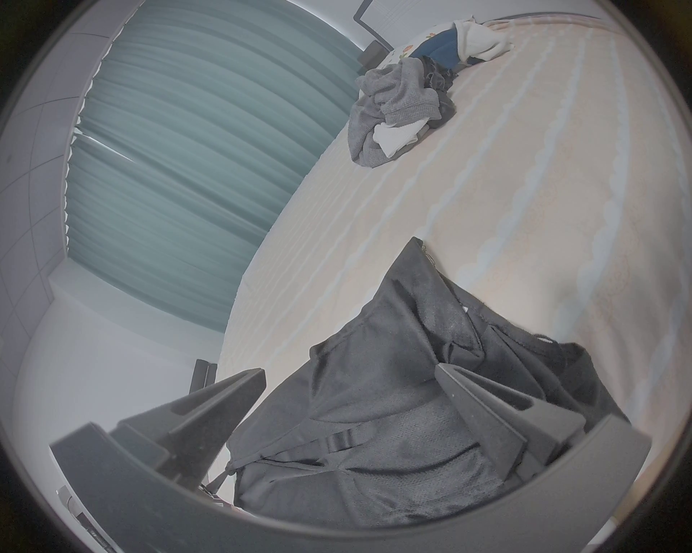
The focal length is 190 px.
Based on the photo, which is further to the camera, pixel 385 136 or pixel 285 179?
pixel 285 179

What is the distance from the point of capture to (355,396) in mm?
142

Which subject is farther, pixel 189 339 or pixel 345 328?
pixel 189 339

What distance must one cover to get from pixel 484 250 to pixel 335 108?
62.38 inches

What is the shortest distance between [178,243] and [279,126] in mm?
1387

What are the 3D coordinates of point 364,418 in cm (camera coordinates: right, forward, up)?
(1.6, 13.3, -11.7)

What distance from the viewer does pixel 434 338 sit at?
12.0cm

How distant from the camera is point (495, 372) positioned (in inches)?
3.23

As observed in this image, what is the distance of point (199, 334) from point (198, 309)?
35.5 cm

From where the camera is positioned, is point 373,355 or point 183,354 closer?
point 373,355

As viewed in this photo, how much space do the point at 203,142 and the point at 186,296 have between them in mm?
1625

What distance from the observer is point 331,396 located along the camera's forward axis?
16.2 cm

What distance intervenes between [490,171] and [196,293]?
2.457m

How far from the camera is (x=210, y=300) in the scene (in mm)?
1869

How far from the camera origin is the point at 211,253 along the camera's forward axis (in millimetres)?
1556

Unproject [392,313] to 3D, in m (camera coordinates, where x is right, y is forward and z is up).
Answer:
(0.040, 0.154, -0.030)

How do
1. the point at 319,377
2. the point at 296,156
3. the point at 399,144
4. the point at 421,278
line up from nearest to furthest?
the point at 421,278, the point at 319,377, the point at 399,144, the point at 296,156

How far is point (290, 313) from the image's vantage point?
0.362 m

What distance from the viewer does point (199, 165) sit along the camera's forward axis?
1085 mm

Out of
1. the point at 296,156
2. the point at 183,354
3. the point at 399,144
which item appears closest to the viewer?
the point at 399,144

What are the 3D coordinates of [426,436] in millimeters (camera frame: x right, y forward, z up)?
(52, 93, -103)

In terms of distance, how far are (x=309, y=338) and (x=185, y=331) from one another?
8.449 feet

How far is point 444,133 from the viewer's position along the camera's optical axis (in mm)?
220
